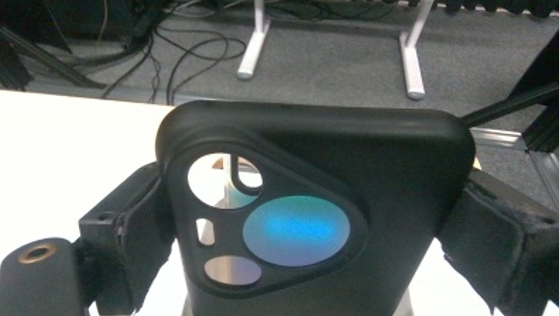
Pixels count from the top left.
Operator: How far off is the black phone case near (367, 153) from whoever took this picture in centimetres?
Robot: 7.2 cm or so.
Operator: Camera-to-spot at (304, 50) range in centimetres?
Robot: It's roughly 153.2 cm from the lens.
Operator: Estimate depth: the spot at (189, 206). Use centimetres.
Robot: Close to 7.9 cm.
Operator: The spot at (472, 213) is how far from the camera in centimetres?
Robot: 7.6 cm, roughly.
Operator: Say the depth of the spot at (362, 76). Use centimetres.
Robot: The spot at (362, 76) sits about 141.7 cm away.
Operator: From the black phone case near (367, 153), how far is the spot at (256, 230) in centimetres?
Robot: Roughly 3.6 cm in a straight line.
